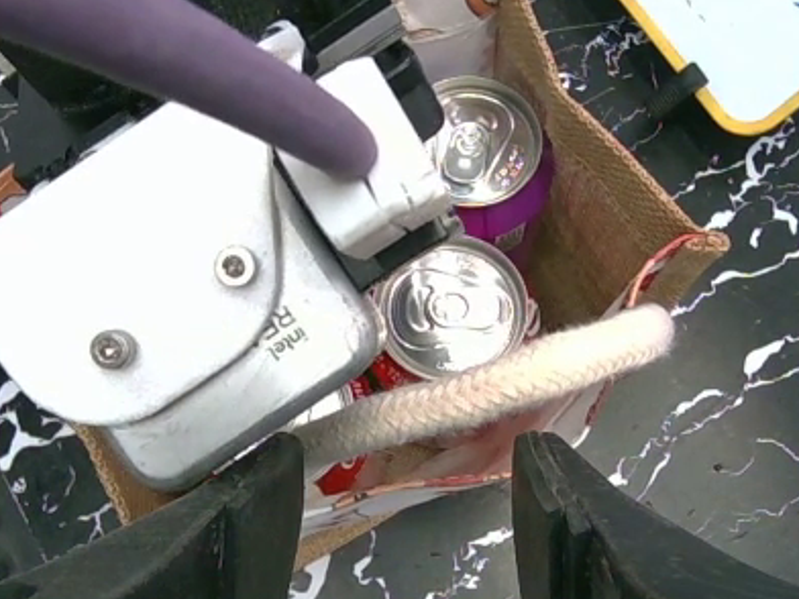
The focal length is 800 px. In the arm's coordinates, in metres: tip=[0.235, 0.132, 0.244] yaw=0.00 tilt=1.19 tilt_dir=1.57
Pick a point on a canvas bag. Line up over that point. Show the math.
Canvas bag: at (471, 21)
Where the gripper would land: (408, 446)
Gap right in the image ≈ 0.019 m
Gap up in the image ≈ 0.171 m
Image right, in the arm's axes = (cos(yaw), sin(yaw)) = (cos(0.00), sin(0.00)) = (1.000, 0.000)
Image up, in the arm's axes = (-sin(yaw), cos(yaw)) = (0.000, 1.000)
Move = gap right · image right + gap up · image up = 0.019 · (1.000, 0.000) + 0.171 · (0.000, 1.000) = (0.019, 0.171) m
Goal = tip + move = (0.235, 0.132) + (0.019, 0.171) = (0.254, 0.303) m
Distance to move = √(0.019² + 0.171²) = 0.172 m
Already lined up (within 0.02 m)? 0.172 ≥ 0.02, so no
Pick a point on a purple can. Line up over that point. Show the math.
Purple can: at (494, 155)
Where the gripper would land: (408, 446)
Gap right in the image ≈ 0.028 m
Gap up in the image ≈ 0.130 m
Image right, in the arm's axes = (cos(yaw), sin(yaw)) = (cos(0.00), sin(0.00)) = (1.000, 0.000)
Image up, in the arm's axes = (-sin(yaw), cos(yaw)) = (0.000, 1.000)
Move = gap right · image right + gap up · image up = 0.028 · (1.000, 0.000) + 0.130 · (0.000, 1.000) = (0.028, 0.130) m
Goal = tip + move = (0.235, 0.132) + (0.028, 0.130) = (0.263, 0.262) m
Distance to move = √(0.028² + 0.130²) = 0.133 m
Already lined up (within 0.02 m)? 0.133 ≥ 0.02, so no
